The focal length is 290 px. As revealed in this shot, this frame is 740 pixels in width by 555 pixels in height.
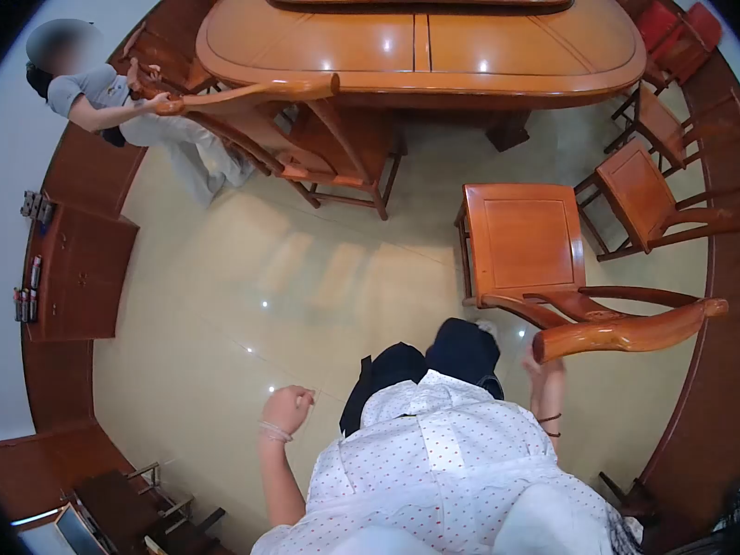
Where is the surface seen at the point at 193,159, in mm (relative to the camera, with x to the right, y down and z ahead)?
(-984, -658, 1258)

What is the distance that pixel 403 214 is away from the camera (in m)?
1.399

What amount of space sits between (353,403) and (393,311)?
2.393 feet

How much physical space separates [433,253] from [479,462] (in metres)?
1.199

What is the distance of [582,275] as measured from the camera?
30.94 inches

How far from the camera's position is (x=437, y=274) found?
129.1cm

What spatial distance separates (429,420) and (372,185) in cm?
84.1

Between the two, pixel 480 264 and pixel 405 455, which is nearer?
pixel 405 455

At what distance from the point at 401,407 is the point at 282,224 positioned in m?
1.267

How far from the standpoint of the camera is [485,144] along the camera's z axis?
1282mm

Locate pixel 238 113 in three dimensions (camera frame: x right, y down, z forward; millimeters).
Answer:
(-300, -372, 512)

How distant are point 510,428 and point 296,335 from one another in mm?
1223

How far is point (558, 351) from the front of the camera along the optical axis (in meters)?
0.267

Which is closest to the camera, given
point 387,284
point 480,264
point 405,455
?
point 405,455

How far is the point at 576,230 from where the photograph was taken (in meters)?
0.799

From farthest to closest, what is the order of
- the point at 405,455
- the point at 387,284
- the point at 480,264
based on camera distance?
the point at 387,284 → the point at 480,264 → the point at 405,455

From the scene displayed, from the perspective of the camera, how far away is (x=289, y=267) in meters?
1.395

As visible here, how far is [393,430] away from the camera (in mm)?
250

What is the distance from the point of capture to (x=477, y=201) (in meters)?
0.864

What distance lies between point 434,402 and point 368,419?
10.8 cm

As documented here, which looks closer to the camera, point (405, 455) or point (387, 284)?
point (405, 455)

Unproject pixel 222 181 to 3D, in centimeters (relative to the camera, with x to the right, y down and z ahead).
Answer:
(-91.9, -60.1, 152.2)
